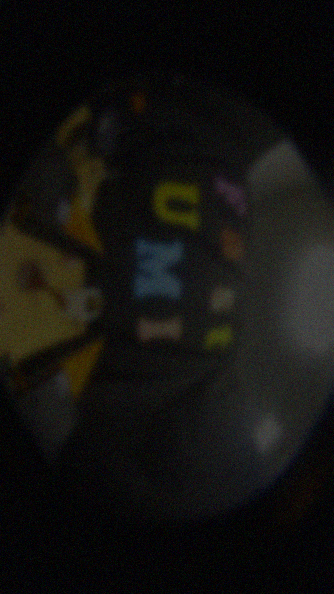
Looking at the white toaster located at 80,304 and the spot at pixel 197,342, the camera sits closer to the white toaster located at 80,304.
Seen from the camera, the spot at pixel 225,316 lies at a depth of 107cm.
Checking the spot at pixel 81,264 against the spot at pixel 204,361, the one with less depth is the spot at pixel 81,264.
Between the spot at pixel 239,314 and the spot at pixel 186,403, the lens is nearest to the spot at pixel 186,403.
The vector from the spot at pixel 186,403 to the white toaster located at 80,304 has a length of 97cm.
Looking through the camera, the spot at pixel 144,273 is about 89cm away.
